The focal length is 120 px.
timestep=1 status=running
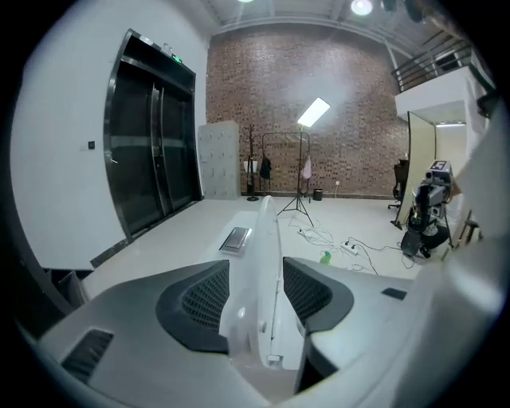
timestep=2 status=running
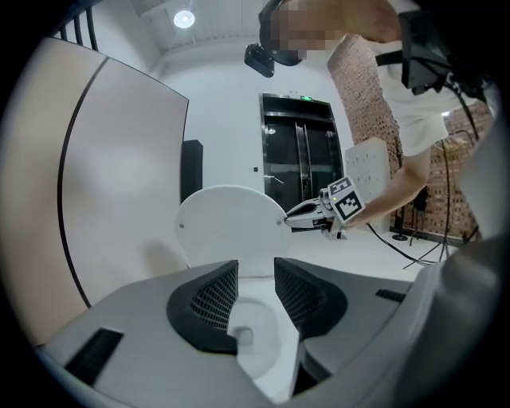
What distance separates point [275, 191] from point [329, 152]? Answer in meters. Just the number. 1.68
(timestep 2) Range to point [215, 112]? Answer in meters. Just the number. 2.36
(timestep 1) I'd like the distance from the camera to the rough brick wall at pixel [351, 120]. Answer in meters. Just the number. 2.13
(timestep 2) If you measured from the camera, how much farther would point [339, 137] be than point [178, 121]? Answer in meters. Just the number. 1.62
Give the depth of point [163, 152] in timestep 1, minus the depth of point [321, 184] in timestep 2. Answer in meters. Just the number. -0.74
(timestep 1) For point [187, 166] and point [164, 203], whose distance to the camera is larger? point [187, 166]
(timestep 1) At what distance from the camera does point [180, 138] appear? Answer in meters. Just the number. 2.25
